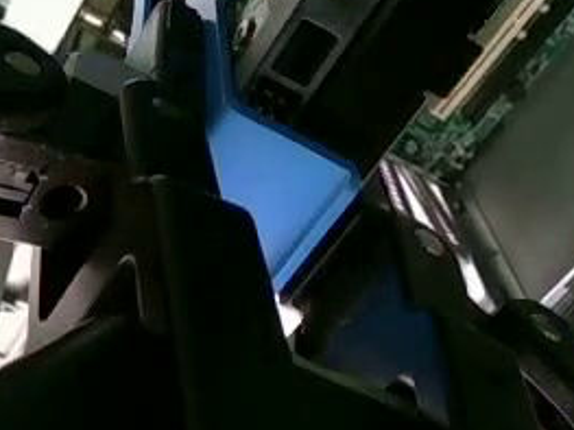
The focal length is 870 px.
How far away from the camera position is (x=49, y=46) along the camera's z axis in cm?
31.0

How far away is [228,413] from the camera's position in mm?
75

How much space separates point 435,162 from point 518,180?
0.209 ft

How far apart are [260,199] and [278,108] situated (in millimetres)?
15

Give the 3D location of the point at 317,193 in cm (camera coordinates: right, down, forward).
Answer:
(0.4, -0.4, 13.5)

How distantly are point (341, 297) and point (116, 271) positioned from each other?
47 millimetres

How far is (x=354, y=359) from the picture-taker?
0.399ft

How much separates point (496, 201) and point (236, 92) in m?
0.364

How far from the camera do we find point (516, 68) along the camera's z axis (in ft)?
1.608

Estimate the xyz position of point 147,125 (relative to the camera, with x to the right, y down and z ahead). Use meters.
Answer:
(-0.018, -0.012, 0.111)

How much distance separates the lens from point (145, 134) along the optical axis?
0.357 feet

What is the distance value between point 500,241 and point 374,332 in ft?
1.132

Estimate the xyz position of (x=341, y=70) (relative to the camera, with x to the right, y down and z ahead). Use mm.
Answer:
(8, -22, 133)

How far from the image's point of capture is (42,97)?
10.3 cm

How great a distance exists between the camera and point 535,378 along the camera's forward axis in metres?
0.123

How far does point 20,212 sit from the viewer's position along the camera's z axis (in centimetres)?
10.6

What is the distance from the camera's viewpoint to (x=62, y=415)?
0.073m

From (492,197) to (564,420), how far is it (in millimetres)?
376
